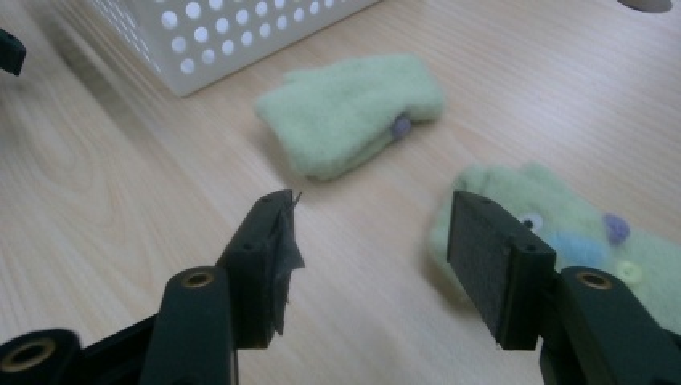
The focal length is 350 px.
(1) Point to a plain green mitten, then give the depth in mm. Answer "N/A" if you can't see it.
Solution: [349, 113], 200 mm
(2) Depth comparison between the point at [137, 116] and the point at [52, 299]: which is farther?
Solution: point at [137, 116]
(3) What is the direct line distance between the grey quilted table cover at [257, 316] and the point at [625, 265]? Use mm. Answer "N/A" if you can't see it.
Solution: N/A
